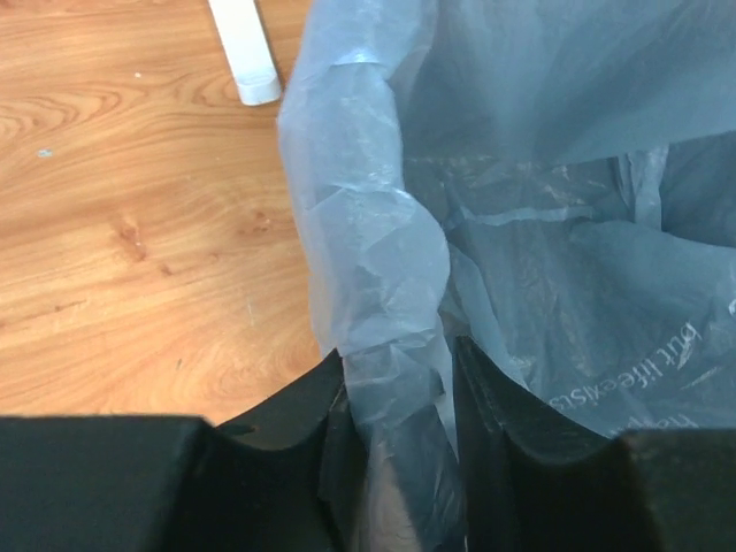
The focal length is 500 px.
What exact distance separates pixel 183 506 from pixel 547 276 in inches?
13.38

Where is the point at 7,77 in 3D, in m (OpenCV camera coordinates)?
(-0.242, -0.134, 0.359)

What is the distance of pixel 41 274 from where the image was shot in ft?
1.208

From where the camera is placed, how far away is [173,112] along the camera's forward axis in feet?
1.222

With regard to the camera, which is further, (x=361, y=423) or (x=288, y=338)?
(x=288, y=338)

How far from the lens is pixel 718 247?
26.9cm

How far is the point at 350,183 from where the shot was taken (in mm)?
119

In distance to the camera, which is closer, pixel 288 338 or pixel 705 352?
pixel 705 352

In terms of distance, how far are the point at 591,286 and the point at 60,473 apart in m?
0.351

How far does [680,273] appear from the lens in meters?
0.288

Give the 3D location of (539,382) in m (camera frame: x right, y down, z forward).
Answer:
(0.116, 0.071, 0.323)

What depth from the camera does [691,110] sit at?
0.822 feet

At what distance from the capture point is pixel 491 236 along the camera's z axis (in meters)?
0.347

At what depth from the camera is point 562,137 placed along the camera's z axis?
0.318 meters

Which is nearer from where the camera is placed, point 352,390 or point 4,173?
point 352,390

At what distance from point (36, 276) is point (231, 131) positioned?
0.169 metres

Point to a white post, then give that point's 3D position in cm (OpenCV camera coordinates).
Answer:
[244, 52], at (-8.5, -15.6, 35.6)

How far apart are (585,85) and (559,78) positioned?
0.060ft
